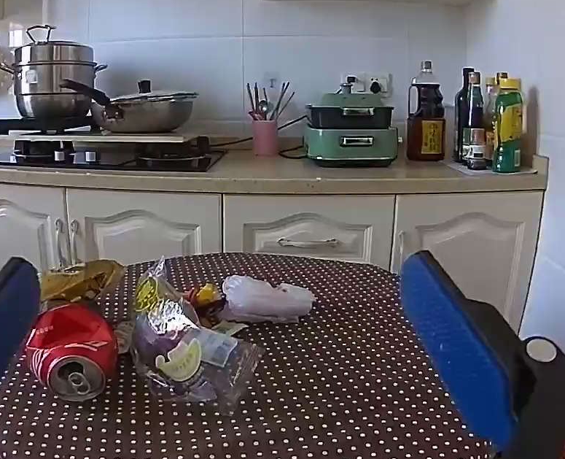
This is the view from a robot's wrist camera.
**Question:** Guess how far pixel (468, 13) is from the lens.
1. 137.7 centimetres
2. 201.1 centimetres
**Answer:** 1

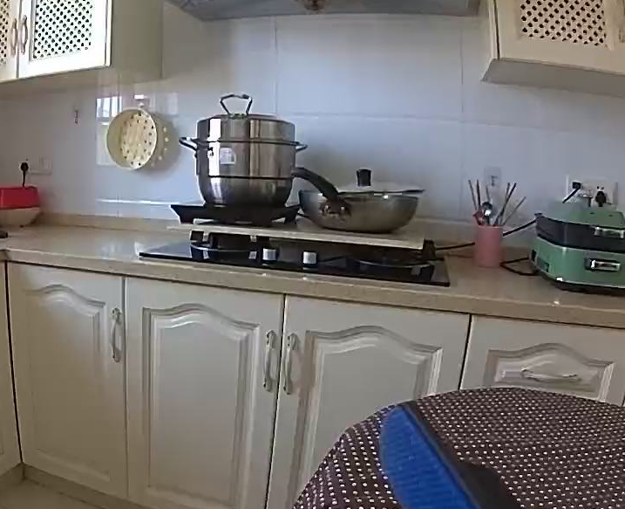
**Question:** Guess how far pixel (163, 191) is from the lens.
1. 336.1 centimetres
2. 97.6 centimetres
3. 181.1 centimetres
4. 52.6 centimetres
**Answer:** 3

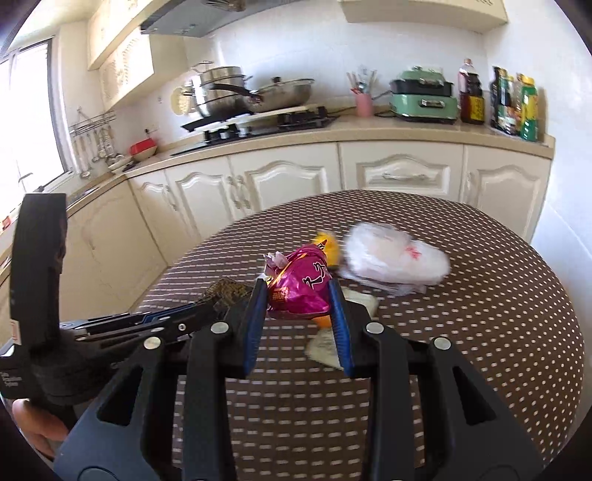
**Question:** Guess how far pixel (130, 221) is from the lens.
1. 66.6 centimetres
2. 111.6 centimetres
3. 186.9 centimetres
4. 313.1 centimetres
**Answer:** 2

